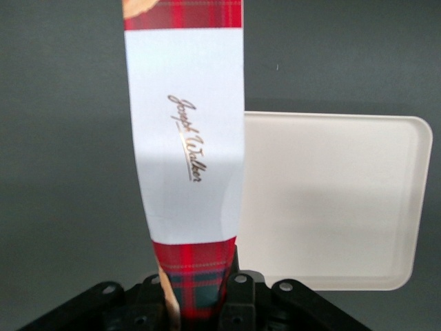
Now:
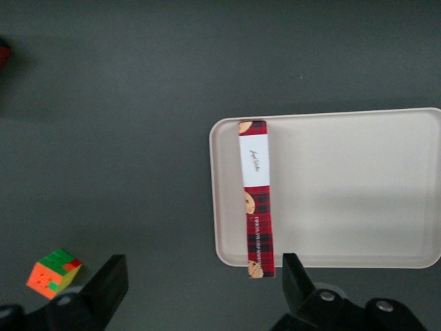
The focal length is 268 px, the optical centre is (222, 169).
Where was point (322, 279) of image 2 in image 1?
hidden
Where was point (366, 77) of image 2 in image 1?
[351, 76]
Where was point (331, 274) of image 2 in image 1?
hidden
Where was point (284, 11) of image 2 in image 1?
out of view
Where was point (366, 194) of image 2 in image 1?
[339, 206]
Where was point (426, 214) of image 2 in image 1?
[396, 229]
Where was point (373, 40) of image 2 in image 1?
[361, 34]
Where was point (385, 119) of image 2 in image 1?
[366, 125]
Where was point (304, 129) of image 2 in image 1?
[279, 129]
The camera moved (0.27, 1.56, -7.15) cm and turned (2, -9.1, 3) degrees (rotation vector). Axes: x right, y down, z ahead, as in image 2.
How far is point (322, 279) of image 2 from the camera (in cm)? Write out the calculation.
In image 1: hidden, so can't triangulate
Depth by eye: about 46.2 cm
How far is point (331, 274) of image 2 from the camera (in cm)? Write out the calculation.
In image 1: hidden, so can't triangulate
Depth by eye: about 45.8 cm
